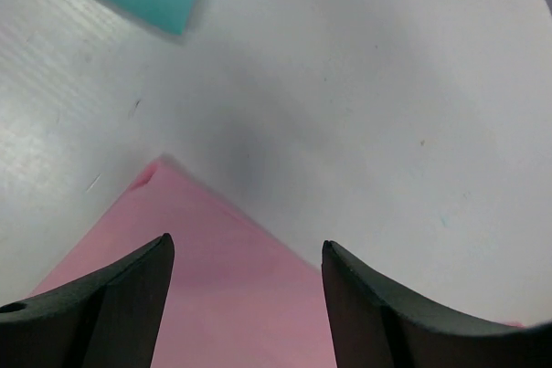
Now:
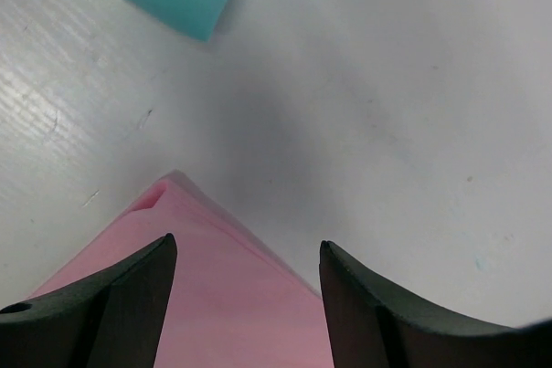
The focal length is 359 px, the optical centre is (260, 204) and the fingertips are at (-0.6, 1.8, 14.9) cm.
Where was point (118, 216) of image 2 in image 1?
[118, 197]
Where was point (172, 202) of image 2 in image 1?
[164, 181]
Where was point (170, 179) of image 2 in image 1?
[160, 161]
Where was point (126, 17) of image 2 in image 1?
[112, 21]
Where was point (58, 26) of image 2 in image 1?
[55, 34]
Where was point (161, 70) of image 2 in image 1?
[144, 65]
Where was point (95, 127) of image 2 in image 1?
[92, 119]
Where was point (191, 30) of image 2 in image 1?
[166, 27]
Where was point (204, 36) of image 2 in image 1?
[178, 32]
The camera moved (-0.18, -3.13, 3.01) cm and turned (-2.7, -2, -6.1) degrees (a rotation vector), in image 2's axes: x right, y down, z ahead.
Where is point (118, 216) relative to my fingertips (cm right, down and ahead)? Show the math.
Same point in image 1: (118, 197)
Lens distortion: small
Corrected for the turn = (118, 197) rotated by (2.7, 2, 6.1) degrees = (134, 166)
Shift in y = 166 - 216 = -50 px
Pixels from centre = 166 - 204 = -38 px
Depth = (focal length × move down - pixels from centre × move ahead) / shift = (359 × (-3.13) - (-38) × 3.01) / (-50) = (-1123.67 - (-114.38)) / (-50) = -1009.29 / (-50) = 20.2 cm
Right of the camera = (x - centre x) × depth / focal length = (118 - 260) × 20.2 / 359 = -8.0 cm
Down from the camera = (y - centre y) × depth / focal length = (216 - 204) × 20.2 / 359 = 0.7 cm
From the fingertips = (right, down, depth) - fingertips = (-8.0, 0.7, 20.2) - (-0.6, 1.8, 14.9) = (-7.4, -1.1, 5.3) cm
Would the fingertips close on that exact spot? no
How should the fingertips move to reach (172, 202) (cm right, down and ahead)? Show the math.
Same point in image 1: (164, 181)
Lens distortion: small
Corrected for the turn = (164, 181) rotated by (2.7, 2, 6.1) degrees = (181, 155)
Shift in y = 155 - 202 = -47 px
Pixels from centre = 155 - 204 = -49 px
Depth = (focal length × move down - pixels from centre × move ahead) / shift = (359 × (-3.13) - (-49) × 3.01) / (-47) = (-1123.67 - (-147.49)) / (-47) = -976.18 / (-47) = 20.8 cm
Right of the camera = (x - centre x) × depth / focal length = (172 - 260) × 20.8 / 359 = -5.1 cm
Down from the camera = (y - centre y) × depth / focal length = (202 - 204) × 20.8 / 359 = -0.1 cm
From the fingertips = (right, down, depth) - fingertips = (-5.1, -0.1, 20.8) - (-0.6, 1.8, 14.9) = (-4.5, -1.9, 5.9) cm
Would the fingertips close on that exact spot? no
